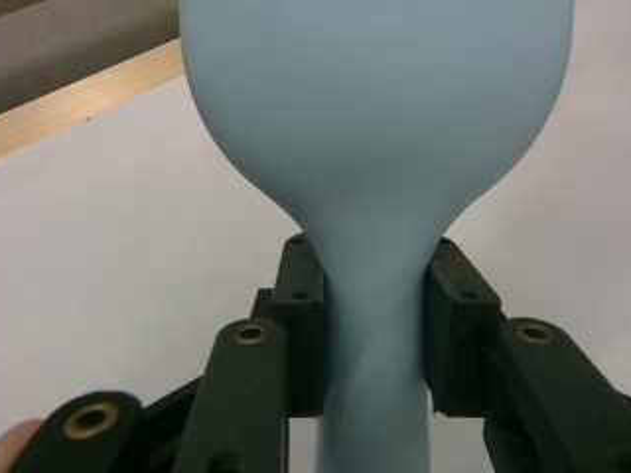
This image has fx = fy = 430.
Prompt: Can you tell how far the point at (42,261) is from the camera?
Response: 24.4 centimeters

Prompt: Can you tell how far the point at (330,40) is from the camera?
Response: 6.6 centimeters

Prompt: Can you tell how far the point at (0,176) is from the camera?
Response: 29.3 centimeters

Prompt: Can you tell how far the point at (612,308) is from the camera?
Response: 18.9 centimeters

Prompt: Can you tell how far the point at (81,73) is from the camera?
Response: 166.2 centimeters

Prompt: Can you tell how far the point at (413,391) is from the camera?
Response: 8.6 centimeters

